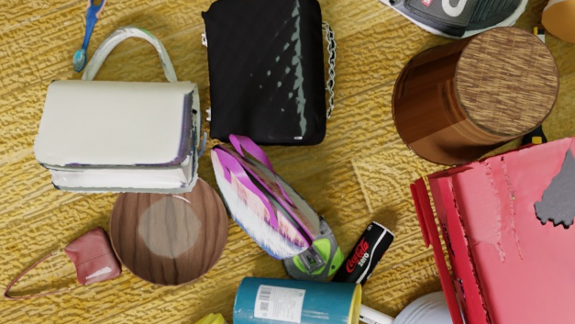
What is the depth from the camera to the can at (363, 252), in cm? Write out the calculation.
Edges: (384, 225), (345, 282)
Physical span across the view ≈ 7.4 cm
Span in the image = √((384 - 345)² + (282 - 225)²) = 69 px
Focal length ≈ 840 px
Depth = focal length × physical span / span in the image = 840 × 7.4 / 69 = 90.1 cm
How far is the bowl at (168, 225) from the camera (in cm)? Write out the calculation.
Edges: (108, 232), (228, 232)
Physical span across the view ≈ 12.3 cm
Span in the image = 228 - 108 = 120 px
Depth = focal length × physical span / span in the image = 840 × 12.3 / 120 = 86.1 cm
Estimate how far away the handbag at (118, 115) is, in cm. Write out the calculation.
Edges: (35, 137), (203, 136)
Physical span across the view ≈ 16.8 cm
Span in the image = √((203 - 35)² + (137 - 136)²) = 168 px
Depth = focal length × physical span / span in the image = 840 × 16.8 / 168 = 84.0 cm
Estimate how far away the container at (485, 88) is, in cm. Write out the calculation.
Edges: (394, 123), (558, 69)
Physical span across the view ≈ 17.2 cm
Span in the image = √((558 - 394)² + (123 - 69)²) = 173 px
Depth = focal length × physical span / span in the image = 840 × 17.2 / 173 = 83.5 cm
